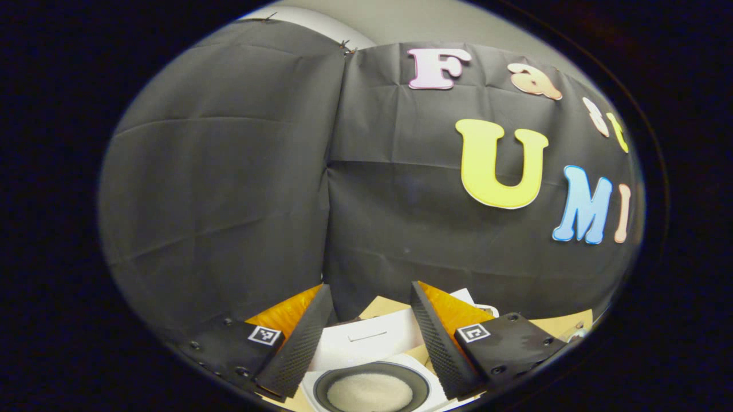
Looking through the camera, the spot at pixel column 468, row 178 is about 0.54 m away.
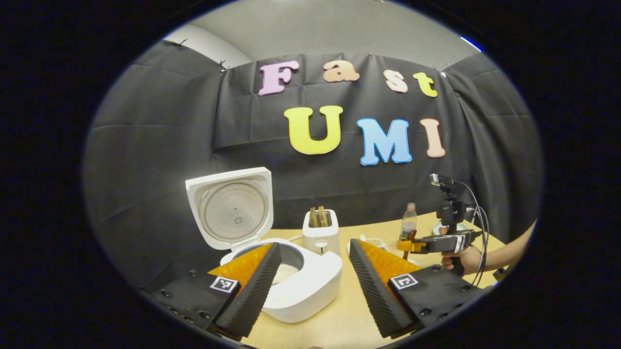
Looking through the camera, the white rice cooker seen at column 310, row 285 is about 0.23 m away.
